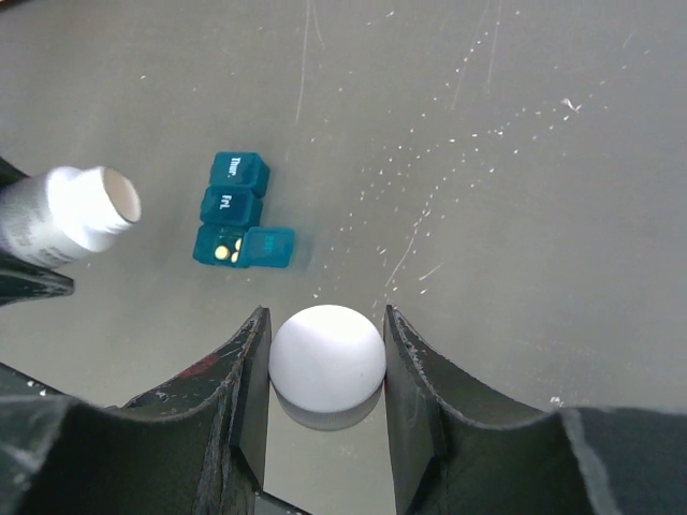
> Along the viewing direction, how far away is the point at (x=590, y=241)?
about 26.4 cm
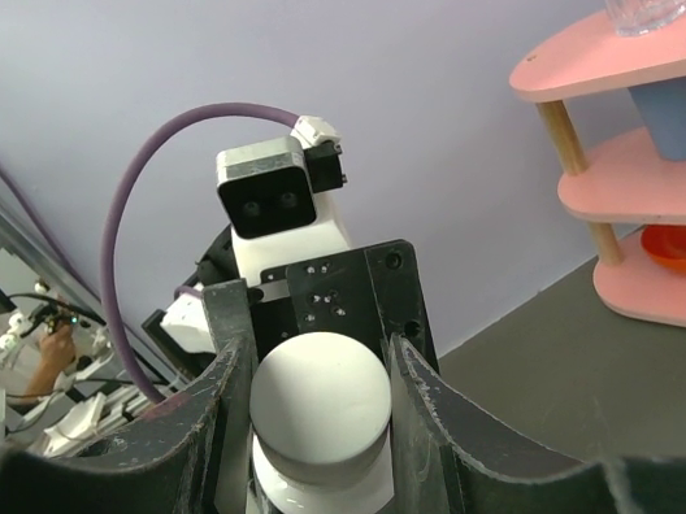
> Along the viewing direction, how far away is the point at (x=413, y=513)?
about 8.9 cm
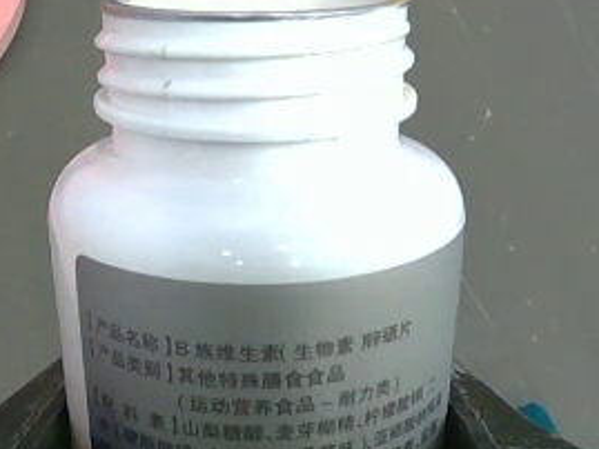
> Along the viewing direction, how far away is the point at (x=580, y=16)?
about 52.1 cm
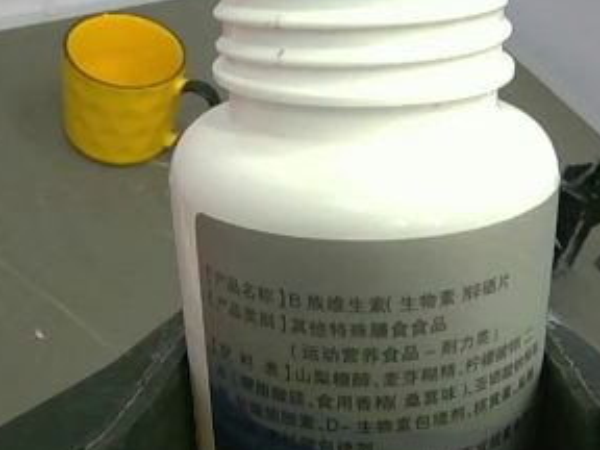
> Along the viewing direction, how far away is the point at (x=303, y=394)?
about 9.5 cm
